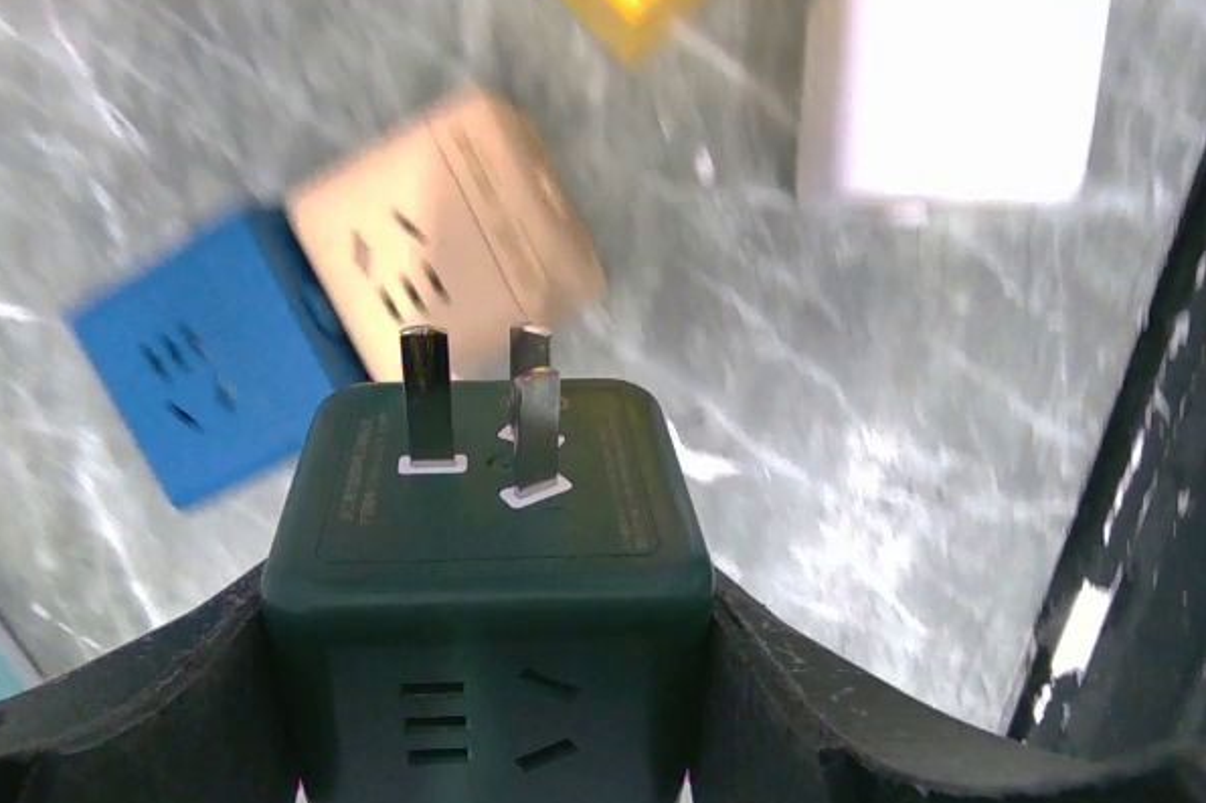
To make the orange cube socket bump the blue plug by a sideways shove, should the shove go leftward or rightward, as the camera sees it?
leftward
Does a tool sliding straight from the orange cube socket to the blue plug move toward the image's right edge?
no
